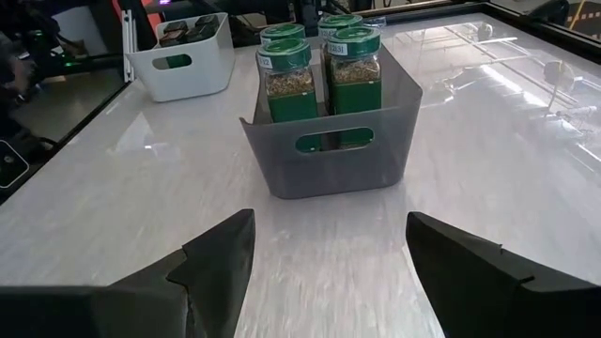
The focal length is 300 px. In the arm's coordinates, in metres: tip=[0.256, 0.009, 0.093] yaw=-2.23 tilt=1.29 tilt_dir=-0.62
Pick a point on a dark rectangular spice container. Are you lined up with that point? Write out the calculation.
Dark rectangular spice container: at (303, 175)
Where the gripper would land, going straight down: below the picture
Error right in the picture ≈ -0.019 m
Error up in the picture ≈ 0.121 m
Picture right, in the arm's axes = (cos(yaw), sin(yaw)) = (cos(-2.23), sin(-2.23)) = (-0.612, -0.790)
Picture up, in the arm's axes = (-sin(yaw), cos(yaw)) = (0.790, -0.612)
Move = error right × picture right + error up × picture up = -0.019 × (-0.612, -0.790) + 0.121 × (0.790, -0.612) = (0.107, -0.059) m
Target = tip + move = (0.256, 0.009) + (0.107, -0.059) = (0.363, -0.050) m
Length of the move = √(0.107² + (-0.059)²) = 0.122 m
Lined up (within 0.02 m)? 0.122 ≥ 0.02, so no
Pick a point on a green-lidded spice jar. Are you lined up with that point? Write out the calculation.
Green-lidded spice jar: at (285, 55)
Where the gripper would land, going straight down: below the picture
Error right in the picture ≈ -0.025 m
Error up in the picture ≈ 0.177 m
Picture right, in the arm's axes = (cos(yaw), sin(yaw)) = (cos(-2.23), sin(-2.23)) = (-0.612, -0.790)
Picture up, in the arm's axes = (-sin(yaw), cos(yaw)) = (0.790, -0.612)
Move = error right × picture right + error up × picture up = -0.025 × (-0.612, -0.790) + 0.177 × (0.790, -0.612) = (0.155, -0.089) m
Target = tip + move = (0.256, 0.009) + (0.155, -0.089) = (0.411, -0.080) m
Length of the move = √(0.155² + (-0.089)²) = 0.179 m
Lined up (within 0.02 m)? 0.179 ≥ 0.02, so no
